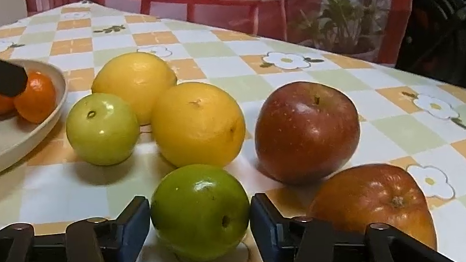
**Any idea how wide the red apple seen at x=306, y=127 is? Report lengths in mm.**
approx. 63 millimeters

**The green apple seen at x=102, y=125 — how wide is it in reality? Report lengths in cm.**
approx. 4.7 centimeters

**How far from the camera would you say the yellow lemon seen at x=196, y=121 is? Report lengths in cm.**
approx. 19.6 centimeters

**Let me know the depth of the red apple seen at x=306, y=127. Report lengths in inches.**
approx. 7.5 inches

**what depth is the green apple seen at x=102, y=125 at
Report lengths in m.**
approx. 0.208 meters

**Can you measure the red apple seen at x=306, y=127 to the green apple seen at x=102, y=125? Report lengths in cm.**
approx. 12.0 centimeters

